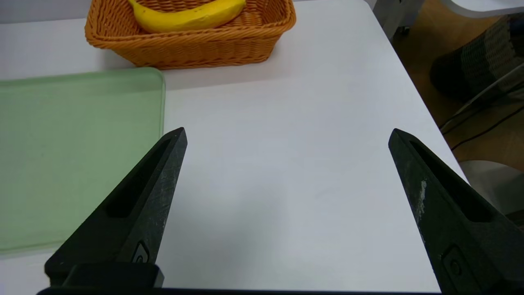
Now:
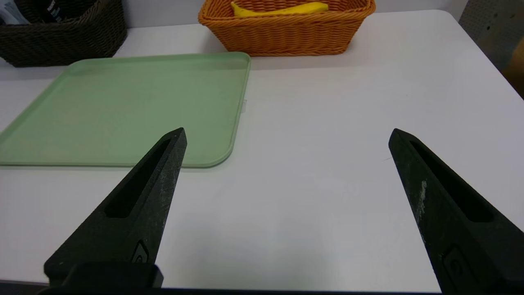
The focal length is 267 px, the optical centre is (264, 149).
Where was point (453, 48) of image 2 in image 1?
[370, 49]
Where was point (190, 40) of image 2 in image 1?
[83, 47]
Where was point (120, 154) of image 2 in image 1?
[18, 232]
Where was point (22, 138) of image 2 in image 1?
out of view
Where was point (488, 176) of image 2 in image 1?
[402, 199]
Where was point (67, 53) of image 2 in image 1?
out of view
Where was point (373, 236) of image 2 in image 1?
[311, 283]
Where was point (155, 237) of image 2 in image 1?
on the gripper
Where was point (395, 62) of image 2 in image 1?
[319, 71]
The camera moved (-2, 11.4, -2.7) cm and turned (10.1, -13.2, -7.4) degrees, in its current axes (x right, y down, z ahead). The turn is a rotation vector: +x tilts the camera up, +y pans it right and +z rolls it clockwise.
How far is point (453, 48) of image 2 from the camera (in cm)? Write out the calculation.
Match in image 1: (370, 49)
Lens distortion: small
Corrected for the turn = (370, 49) rotated by (-10.1, 13.2, 7.4) degrees = (453, 110)
Parallax in y = 110 - 48 = 62 px
Pixels from centre = 110 - 149 = -39 px
Depth = (focal length × move down - pixels from centre × move ahead) / parallax = (267 × 11.4 - (-39) × (-2.7)) / 62 = (3043.8 - 105.3) / 62 = 2938.5 / 62 = 47.4 cm
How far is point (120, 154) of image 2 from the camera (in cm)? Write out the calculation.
Match in image 1: (18, 232)
Lens distortion: small
Corrected for the turn = (18, 232) rotated by (-10.1, 13.2, 7.4) degrees = (94, 242)
Parallax in y = 242 - 154 = 88 px
Pixels from centre = 242 - 149 = 93 px
Depth = (focal length × move down - pixels from centre × move ahead) / parallax = (267 × 11.4 - 93 × (-2.7)) / 88 = (3043.8 - (-251.1)) / 88 = 3294.9 / 88 = 37.4 cm
